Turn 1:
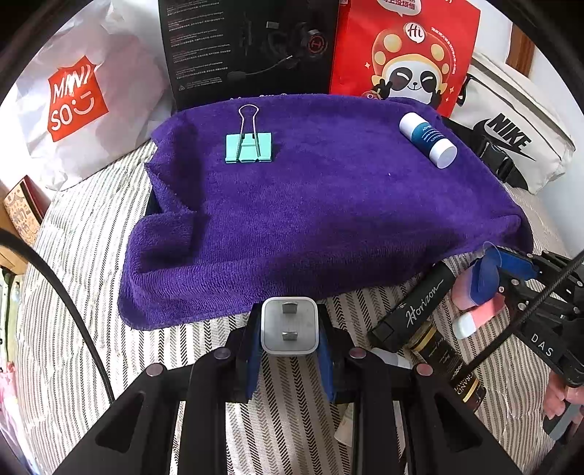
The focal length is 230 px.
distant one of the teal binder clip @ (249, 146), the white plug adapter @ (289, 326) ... teal binder clip
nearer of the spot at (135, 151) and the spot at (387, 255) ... spot at (387, 255)
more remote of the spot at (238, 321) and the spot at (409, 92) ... spot at (409, 92)
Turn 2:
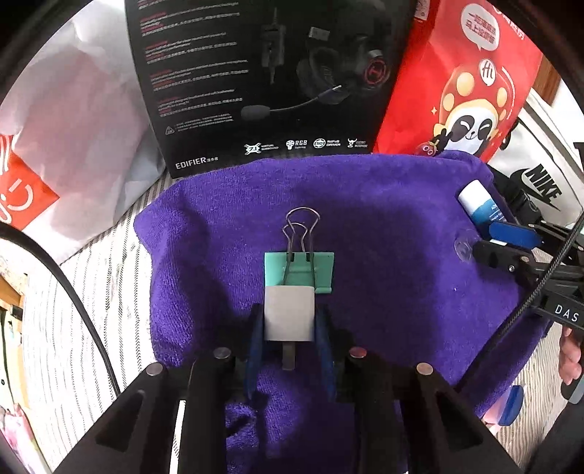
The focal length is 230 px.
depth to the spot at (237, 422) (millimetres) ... 84
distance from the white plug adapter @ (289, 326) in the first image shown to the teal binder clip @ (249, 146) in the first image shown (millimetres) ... 155
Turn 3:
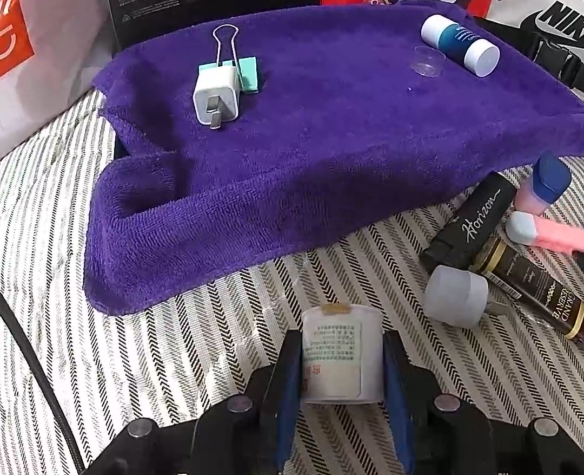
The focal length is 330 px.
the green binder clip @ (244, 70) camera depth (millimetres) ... 210
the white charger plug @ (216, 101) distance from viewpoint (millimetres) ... 182
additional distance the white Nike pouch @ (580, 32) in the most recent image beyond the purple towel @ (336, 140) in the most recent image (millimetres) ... 60
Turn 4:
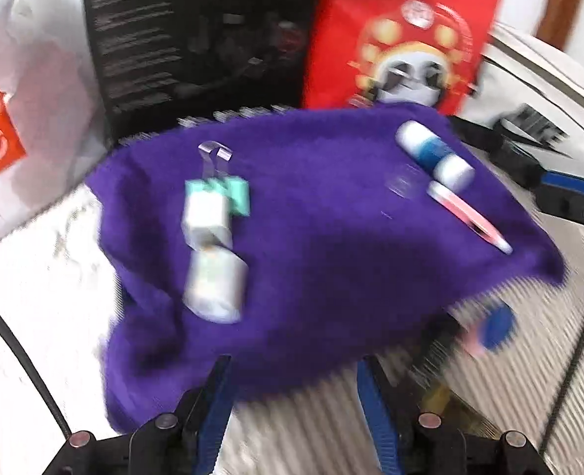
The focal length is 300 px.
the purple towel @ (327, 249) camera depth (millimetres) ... 212
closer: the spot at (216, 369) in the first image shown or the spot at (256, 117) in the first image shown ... spot at (216, 369) in the first image shown
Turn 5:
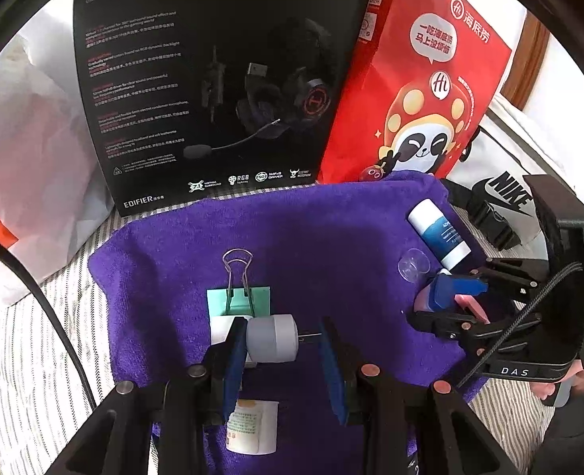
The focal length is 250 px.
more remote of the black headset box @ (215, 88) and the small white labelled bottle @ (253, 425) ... black headset box
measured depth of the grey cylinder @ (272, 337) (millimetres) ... 98
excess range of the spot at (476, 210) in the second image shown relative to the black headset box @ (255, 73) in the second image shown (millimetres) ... 47
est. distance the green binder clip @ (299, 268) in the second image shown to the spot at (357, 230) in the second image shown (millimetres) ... 63
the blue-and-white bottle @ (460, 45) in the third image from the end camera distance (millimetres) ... 231
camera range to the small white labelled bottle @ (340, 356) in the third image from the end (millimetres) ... 93
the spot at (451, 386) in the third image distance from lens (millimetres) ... 110
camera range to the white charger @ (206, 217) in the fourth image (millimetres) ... 188
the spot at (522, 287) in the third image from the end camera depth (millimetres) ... 123
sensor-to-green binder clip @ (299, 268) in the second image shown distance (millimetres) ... 129
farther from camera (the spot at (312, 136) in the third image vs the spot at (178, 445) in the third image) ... spot at (312, 136) in the third image
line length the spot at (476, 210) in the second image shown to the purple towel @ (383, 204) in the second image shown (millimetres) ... 112
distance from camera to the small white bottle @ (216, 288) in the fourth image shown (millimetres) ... 156
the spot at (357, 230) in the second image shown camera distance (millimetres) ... 163
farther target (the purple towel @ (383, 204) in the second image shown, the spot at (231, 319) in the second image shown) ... purple towel @ (383, 204) in the second image shown
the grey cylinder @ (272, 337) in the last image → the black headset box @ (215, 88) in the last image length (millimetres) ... 165
